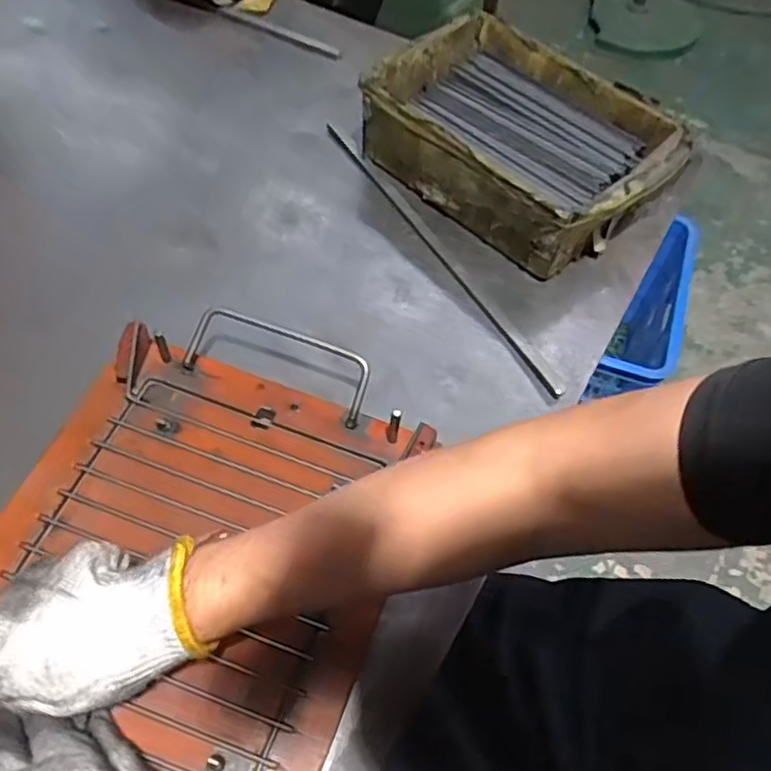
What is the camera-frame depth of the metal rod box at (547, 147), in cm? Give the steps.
Edge pixels: (391, 54), (631, 224)
Actual size across the view ~ 26.8 cm
Size in the image = sqrt((631 - 391)**2 + (224 - 54)**2) = 294 px
Focal length ~ 680 px
Distance = focal length * actual size / size in the image = 680 * 26.8 / 294 = 62.0 cm
